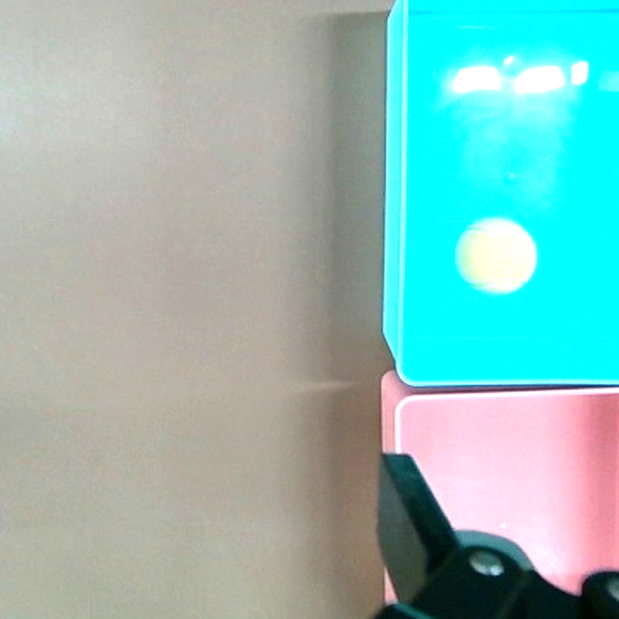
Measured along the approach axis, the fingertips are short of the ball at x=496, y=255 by 0.37 m.
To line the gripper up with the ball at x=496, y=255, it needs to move 0.23 m right.
